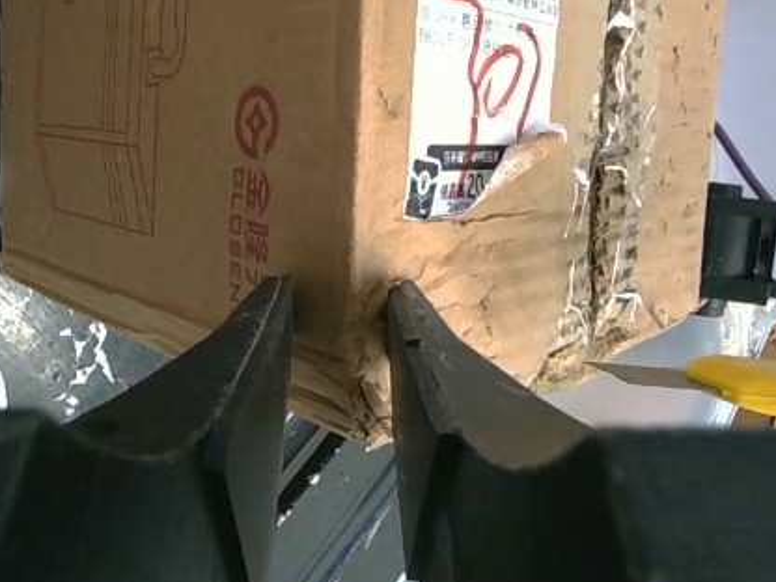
With fingertips that can travel 1 inch in a straight line, would the gripper manage to reach the box @ <366, 13>? Answer in JSON.
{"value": false}
With the red printed logo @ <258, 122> held fixed, is a leftward move what the gripper needs to line up with it? Answer in JSON.
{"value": true}
Picture-wise, is the red printed logo up or down from the box @ <366, 13>? Answer in JSON.
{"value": "down"}
